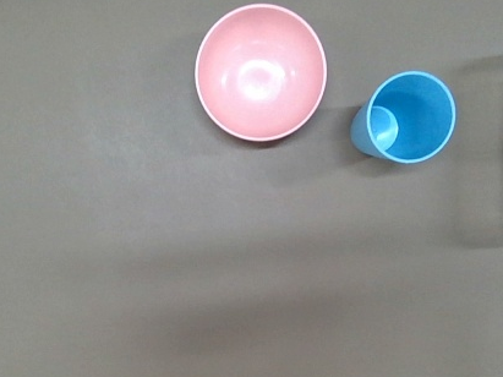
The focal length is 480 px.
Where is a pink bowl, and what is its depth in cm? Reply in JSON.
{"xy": [262, 60], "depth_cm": 52.1}
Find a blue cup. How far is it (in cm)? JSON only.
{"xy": [406, 121], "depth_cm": 51.9}
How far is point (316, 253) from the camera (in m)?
0.57
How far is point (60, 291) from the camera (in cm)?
57.8
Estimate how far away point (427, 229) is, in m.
0.56
